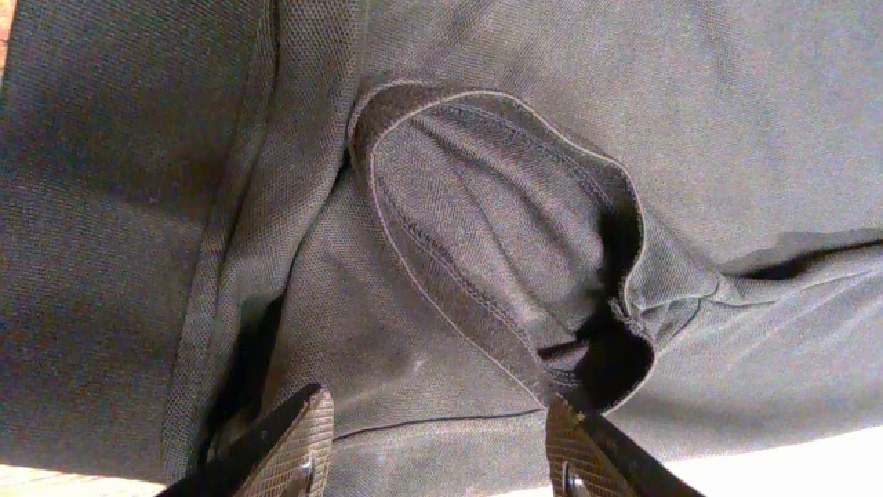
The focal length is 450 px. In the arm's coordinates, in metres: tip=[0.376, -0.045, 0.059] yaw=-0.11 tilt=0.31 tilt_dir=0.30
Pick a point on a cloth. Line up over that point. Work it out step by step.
Cloth: pixel (464, 278)
Where the gripper would land: (387, 287)
Gap right in the image ~ 0.024 m
Gap up in the image ~ 0.006 m
Image right, in the arm's axes = (cos(yaw), sin(yaw)) = (cos(-0.11), sin(-0.11)) = (0.994, -0.110)
Image up, in the arm's axes = (-sin(yaw), cos(yaw)) = (0.110, 0.994)
Move = gap right * image right + gap up * image up = 0.024 * (0.994, -0.110) + 0.006 * (0.110, 0.994) = (0.025, 0.003) m
New position = tip + move = (0.376, -0.045) + (0.025, 0.003) = (0.401, -0.042) m
Distance to move = sqrt(0.025**2 + 0.003**2) = 0.025 m
Lined up before the move (within 0.02 m)? 0.025 >= 0.02, so no
